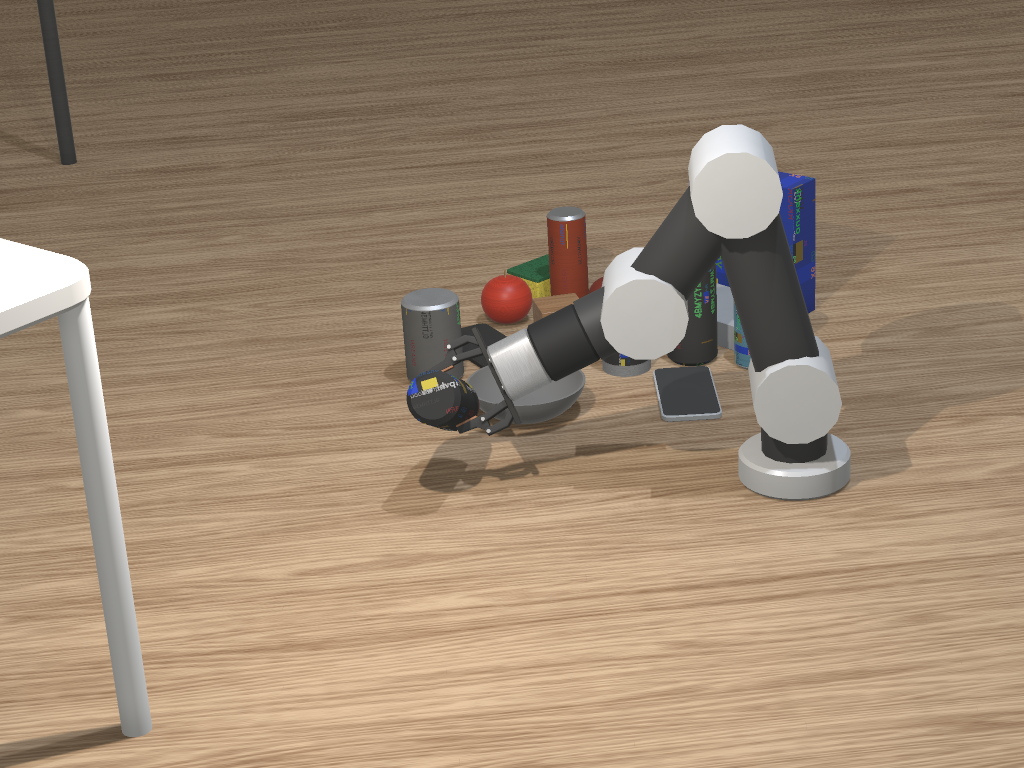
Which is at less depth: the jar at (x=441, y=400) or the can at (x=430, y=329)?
The jar.
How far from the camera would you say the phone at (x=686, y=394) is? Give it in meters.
~2.51 m.
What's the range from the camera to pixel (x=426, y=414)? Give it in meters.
~2.22 m.
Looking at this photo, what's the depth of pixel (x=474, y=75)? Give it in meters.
~4.03 m.
